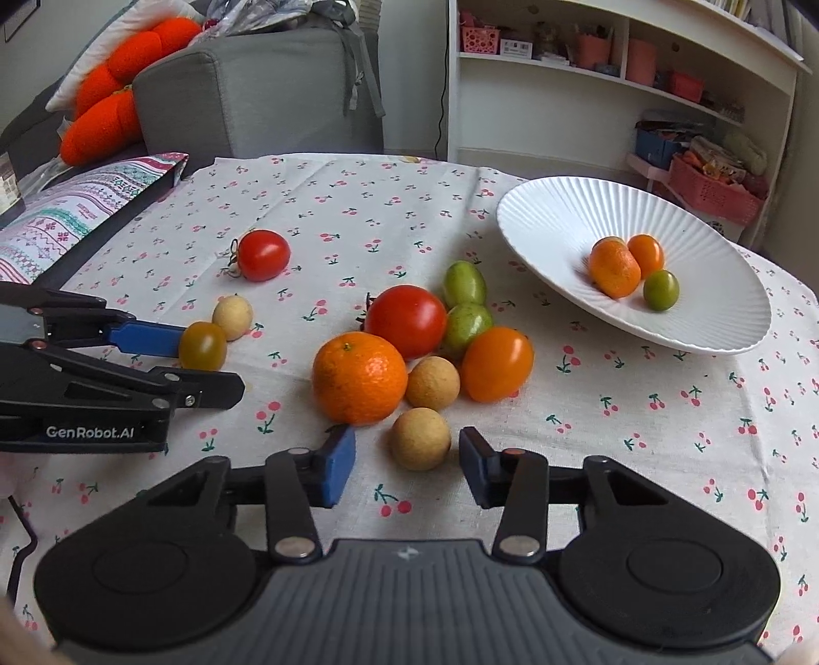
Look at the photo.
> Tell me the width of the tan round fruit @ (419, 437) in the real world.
2.5 centimetres wide.
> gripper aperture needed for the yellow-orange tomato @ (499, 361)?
I'd estimate 3.9 centimetres.
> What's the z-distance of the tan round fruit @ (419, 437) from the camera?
I'd say 15.2 centimetres.
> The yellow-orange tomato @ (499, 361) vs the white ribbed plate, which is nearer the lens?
The yellow-orange tomato sits closer.
